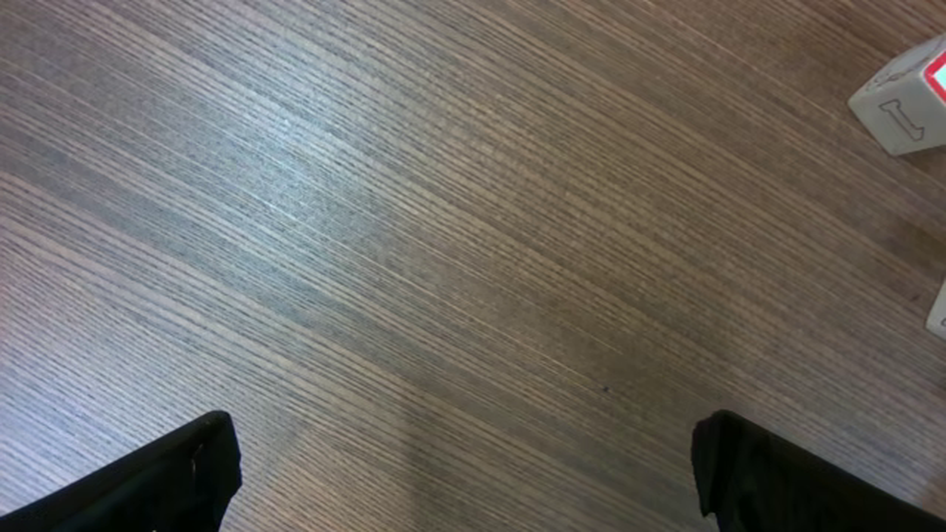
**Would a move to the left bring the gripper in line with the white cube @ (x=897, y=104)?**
no

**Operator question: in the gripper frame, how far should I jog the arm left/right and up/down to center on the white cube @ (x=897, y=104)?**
right: 6.2 in, up: 1.9 in

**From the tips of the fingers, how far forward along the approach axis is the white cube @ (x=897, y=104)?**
4.5 in

